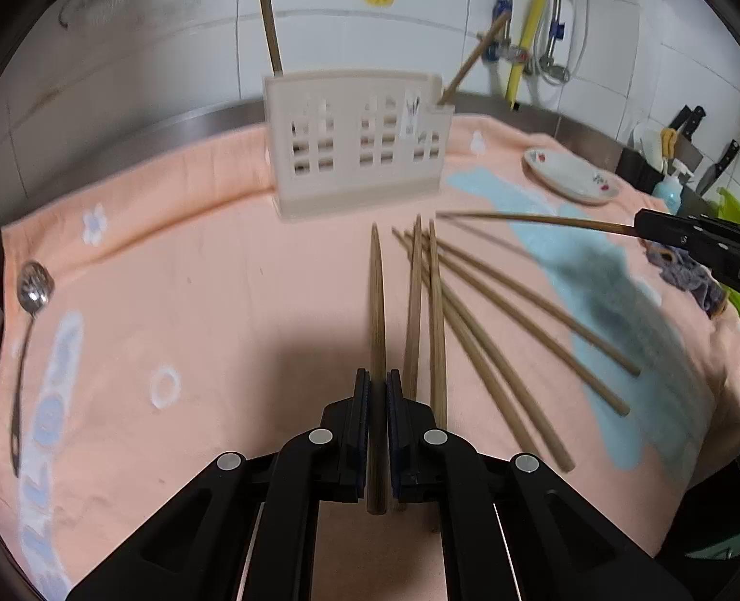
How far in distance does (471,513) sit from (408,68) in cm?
46.4

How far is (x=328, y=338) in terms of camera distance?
0.599 ft

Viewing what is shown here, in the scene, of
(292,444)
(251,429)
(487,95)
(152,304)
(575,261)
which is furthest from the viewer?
(487,95)

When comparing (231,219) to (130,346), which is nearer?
(130,346)

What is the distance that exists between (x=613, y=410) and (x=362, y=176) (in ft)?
0.961

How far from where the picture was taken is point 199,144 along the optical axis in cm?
24.9

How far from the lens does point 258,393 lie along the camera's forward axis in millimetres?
153

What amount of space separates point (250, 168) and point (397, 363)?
0.265 m

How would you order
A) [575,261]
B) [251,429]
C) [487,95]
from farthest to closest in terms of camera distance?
[487,95], [575,261], [251,429]

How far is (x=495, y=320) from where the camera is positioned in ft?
0.649

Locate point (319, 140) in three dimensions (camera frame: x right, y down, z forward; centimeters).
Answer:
(-4.5, -14.0, 23.0)

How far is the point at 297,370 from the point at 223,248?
0.490 feet

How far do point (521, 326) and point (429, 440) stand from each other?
151 millimetres

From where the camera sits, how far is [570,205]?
0.353 metres

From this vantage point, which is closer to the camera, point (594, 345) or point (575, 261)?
point (594, 345)

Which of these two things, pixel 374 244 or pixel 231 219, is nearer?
pixel 374 244

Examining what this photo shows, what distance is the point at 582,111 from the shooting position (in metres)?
0.424

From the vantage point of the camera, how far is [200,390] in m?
0.150

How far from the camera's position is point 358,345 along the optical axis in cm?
18.0

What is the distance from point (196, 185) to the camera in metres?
0.263

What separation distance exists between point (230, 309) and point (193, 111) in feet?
0.825

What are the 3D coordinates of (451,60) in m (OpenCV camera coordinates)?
(0.122, -0.368, 0.332)

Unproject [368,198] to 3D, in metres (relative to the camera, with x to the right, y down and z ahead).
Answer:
(-0.002, -0.105, 0.293)
